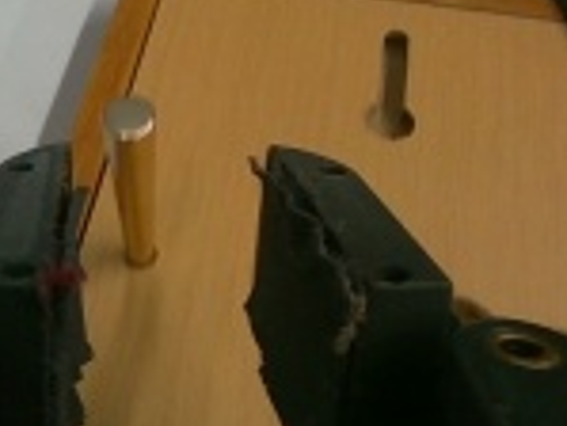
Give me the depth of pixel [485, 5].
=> About 0.200 metres.
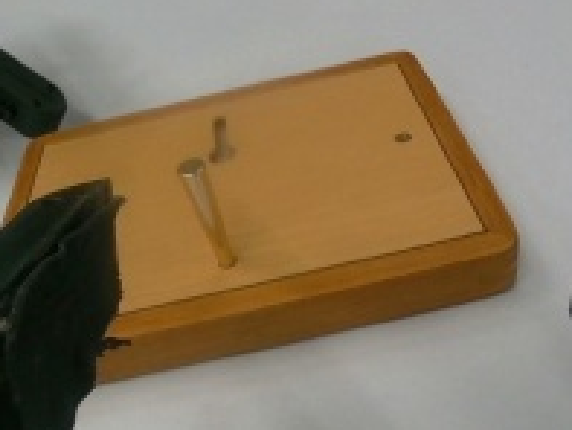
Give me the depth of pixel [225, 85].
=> About 0.317 metres.
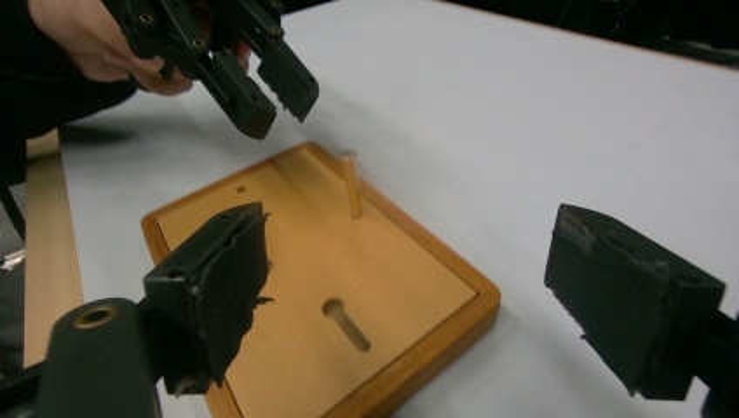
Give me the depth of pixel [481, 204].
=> About 0.234 metres.
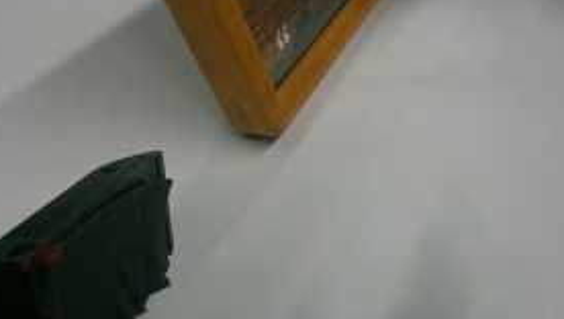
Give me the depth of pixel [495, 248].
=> About 0.156 metres.
